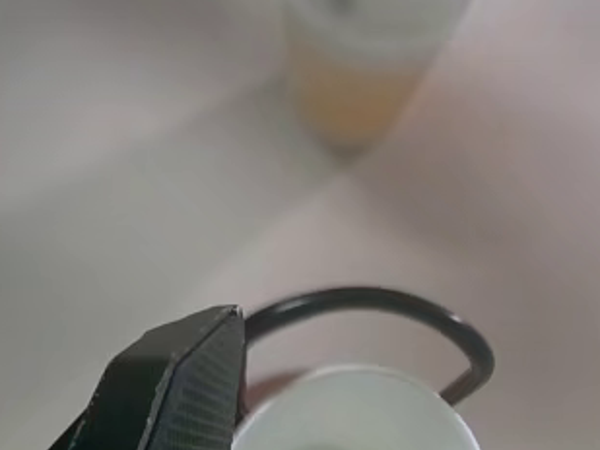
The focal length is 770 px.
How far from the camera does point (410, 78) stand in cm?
29.8

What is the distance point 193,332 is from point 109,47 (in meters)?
0.29

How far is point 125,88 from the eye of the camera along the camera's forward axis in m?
0.35

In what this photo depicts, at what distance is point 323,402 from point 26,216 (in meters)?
0.16

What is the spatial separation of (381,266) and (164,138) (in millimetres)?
108

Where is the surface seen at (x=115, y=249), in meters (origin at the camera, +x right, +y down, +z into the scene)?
(-0.074, 0.010, 0.318)

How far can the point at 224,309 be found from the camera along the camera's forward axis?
0.10 metres

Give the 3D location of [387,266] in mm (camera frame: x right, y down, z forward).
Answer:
(37, 18, 324)

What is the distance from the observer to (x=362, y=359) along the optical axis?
0.31 m

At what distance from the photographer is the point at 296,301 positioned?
193mm

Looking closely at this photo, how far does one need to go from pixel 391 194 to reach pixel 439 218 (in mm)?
24

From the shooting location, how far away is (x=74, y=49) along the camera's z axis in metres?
0.35

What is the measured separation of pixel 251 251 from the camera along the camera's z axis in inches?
12.68

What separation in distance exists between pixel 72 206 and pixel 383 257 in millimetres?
129

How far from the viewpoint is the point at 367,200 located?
336 millimetres

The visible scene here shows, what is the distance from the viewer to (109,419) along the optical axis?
71 mm

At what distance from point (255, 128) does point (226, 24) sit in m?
0.06

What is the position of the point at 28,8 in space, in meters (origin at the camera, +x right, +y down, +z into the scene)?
(-0.121, -0.097, 0.359)
